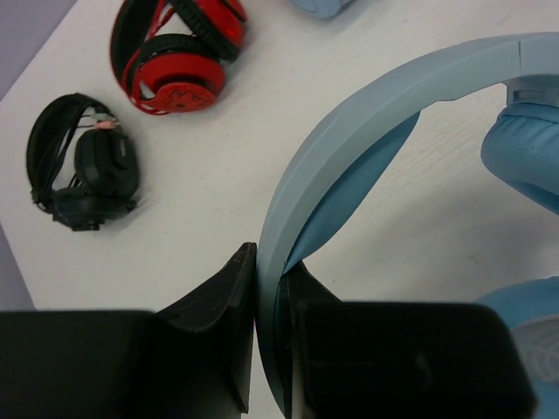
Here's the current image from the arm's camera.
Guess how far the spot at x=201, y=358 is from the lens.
5.1 cm
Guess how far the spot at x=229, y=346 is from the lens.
7.3 cm
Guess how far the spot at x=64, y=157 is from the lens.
44.0 cm
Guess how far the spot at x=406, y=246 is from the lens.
32.3 cm
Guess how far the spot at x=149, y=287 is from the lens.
44.2 cm
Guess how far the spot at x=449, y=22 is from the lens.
30.9 cm
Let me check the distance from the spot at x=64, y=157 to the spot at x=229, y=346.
46.9 cm
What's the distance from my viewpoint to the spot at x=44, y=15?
49.5 cm
